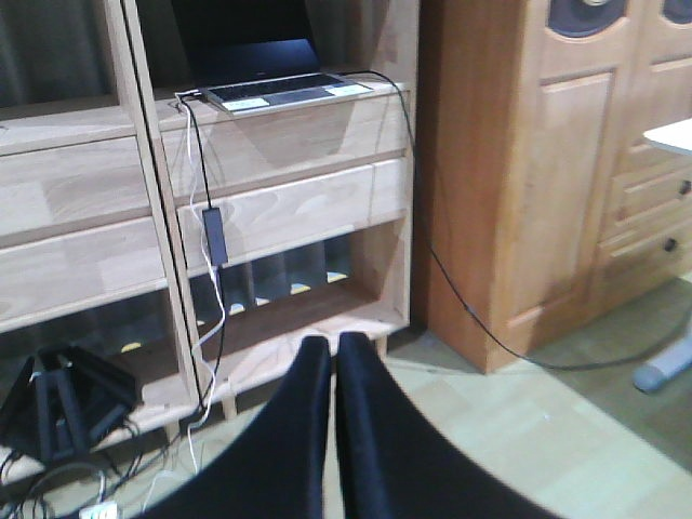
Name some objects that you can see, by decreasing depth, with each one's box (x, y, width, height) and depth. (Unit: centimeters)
- brown wooden cabinet: [414, 0, 278, 370], 131.6 cm
- black cable: [123, 420, 21, 56], 119.4 cm
- open laptop: [171, 0, 199, 112], 117.9 cm
- white table: [633, 119, 59, 273], 116.0 cm
- light wooden shelf unit: [124, 0, 294, 401], 112.8 cm
- black plastic device: [0, 345, 137, 120], 111.7 cm
- black plastic device: [202, 208, 26, 58], 104.0 cm
- light wooden shelf unit: [0, 0, 196, 431], 96.4 cm

